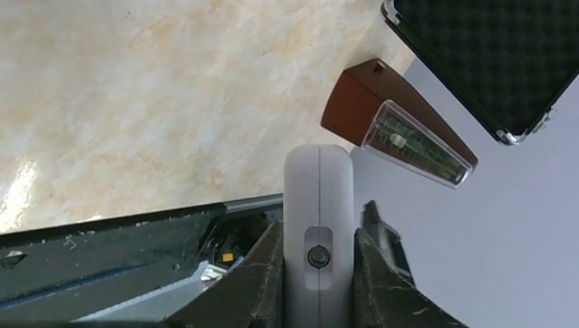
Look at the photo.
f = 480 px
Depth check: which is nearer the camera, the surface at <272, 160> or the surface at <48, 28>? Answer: the surface at <48, 28>
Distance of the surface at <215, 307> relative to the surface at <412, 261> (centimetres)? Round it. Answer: around 85 cm
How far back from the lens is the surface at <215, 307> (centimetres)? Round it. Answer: around 9 cm
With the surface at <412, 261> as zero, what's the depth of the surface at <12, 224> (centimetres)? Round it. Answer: around -53 cm
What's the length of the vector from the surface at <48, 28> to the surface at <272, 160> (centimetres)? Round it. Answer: around 37 cm
